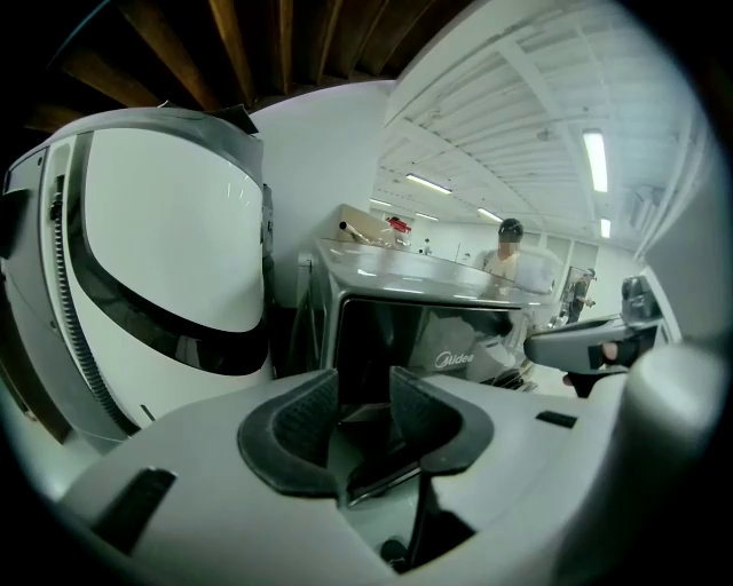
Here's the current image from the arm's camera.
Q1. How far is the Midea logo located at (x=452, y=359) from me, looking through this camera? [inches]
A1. 5.3 inches

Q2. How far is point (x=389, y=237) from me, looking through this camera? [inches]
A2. 37.3 inches

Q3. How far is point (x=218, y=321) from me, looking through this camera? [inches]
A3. 8.8 inches

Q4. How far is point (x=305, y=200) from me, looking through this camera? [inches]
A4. 48.9 inches

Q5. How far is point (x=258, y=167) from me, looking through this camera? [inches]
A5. 11.5 inches

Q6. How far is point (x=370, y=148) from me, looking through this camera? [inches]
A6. 51.4 inches

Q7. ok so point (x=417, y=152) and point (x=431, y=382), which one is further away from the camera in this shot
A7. point (x=417, y=152)

